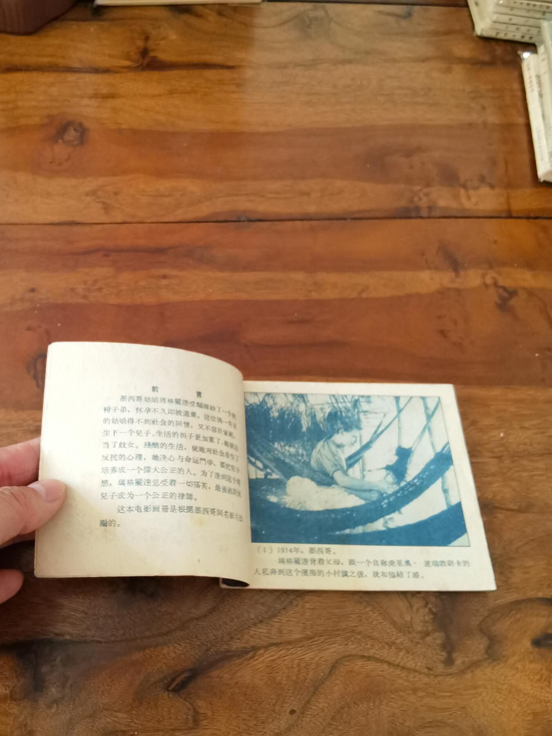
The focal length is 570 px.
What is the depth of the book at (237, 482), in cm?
26.5
